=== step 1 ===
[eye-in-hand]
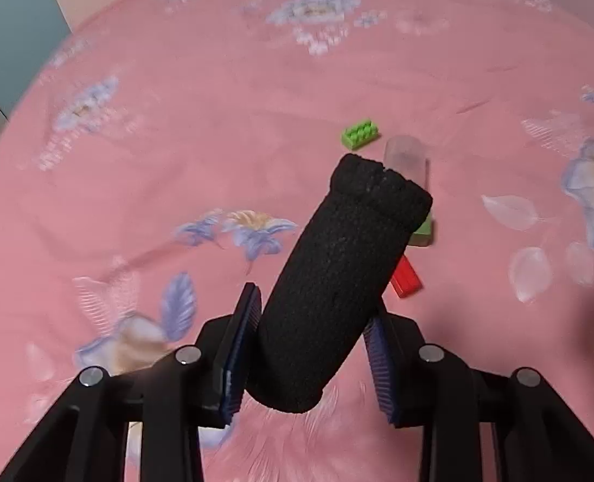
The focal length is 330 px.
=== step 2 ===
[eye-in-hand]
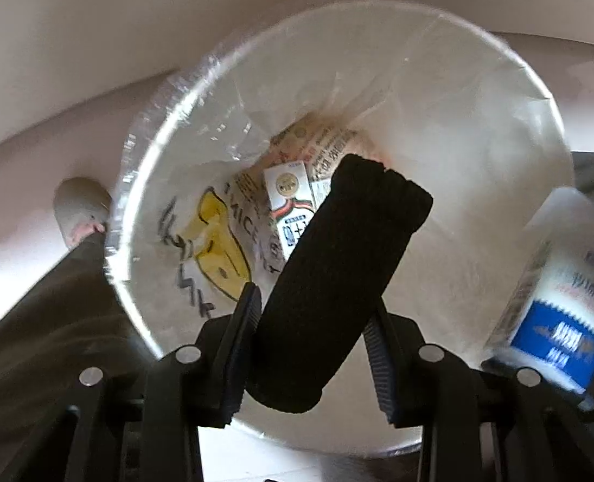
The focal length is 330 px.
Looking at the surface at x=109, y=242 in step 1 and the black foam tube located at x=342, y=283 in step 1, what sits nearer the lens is the black foam tube located at x=342, y=283 in step 1.
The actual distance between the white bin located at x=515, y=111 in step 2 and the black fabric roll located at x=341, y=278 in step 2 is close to 162 millimetres.
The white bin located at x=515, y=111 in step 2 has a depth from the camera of 157 millimetres.
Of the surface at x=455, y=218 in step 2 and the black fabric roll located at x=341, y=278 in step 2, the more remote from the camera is the surface at x=455, y=218 in step 2.
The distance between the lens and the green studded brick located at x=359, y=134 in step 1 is 379 millimetres.
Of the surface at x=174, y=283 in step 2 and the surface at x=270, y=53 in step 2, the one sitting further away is the surface at x=174, y=283 in step 2.
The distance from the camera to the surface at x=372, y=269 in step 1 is 91 millimetres.
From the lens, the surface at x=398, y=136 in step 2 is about 309 millimetres away.
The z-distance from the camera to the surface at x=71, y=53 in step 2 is 264 millimetres.
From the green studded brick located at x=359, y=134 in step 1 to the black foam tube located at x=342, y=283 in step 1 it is 326 millimetres.
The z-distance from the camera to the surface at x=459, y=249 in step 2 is 268 millimetres.
